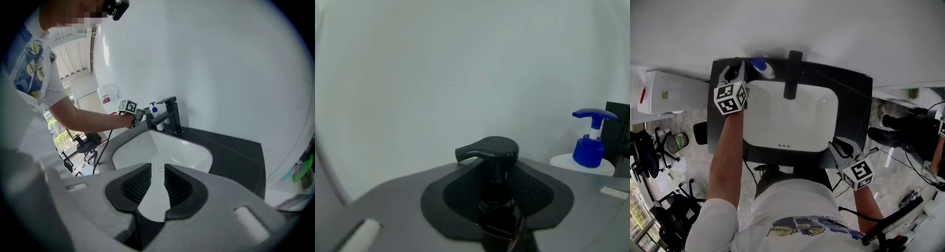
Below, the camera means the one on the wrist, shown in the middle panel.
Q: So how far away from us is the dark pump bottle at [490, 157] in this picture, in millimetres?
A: Approx. 98 mm.
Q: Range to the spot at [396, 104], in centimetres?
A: Approx. 15.2 cm.
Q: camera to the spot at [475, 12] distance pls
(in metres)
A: Approx. 0.103 m.
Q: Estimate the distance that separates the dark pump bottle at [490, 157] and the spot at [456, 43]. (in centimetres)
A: Approx. 14.3 cm.
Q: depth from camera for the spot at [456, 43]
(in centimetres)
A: Approx. 12.0 cm.
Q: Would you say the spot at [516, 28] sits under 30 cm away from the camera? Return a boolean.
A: True
